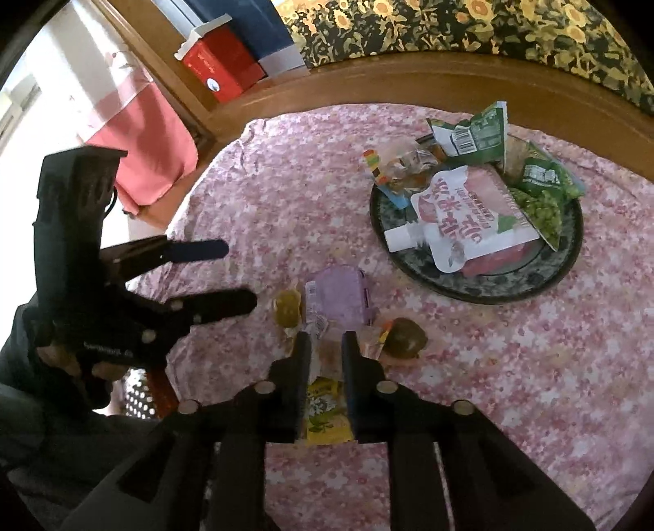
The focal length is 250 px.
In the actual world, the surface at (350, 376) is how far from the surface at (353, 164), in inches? About 9.0 inches.
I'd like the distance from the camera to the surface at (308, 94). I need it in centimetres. About 30.8 centimetres.
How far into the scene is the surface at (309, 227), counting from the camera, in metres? About 0.232 metres.
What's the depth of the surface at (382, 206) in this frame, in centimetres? About 19.5 centimetres.
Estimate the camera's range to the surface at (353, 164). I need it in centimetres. About 25.2 centimetres.
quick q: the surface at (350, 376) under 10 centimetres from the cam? Yep.
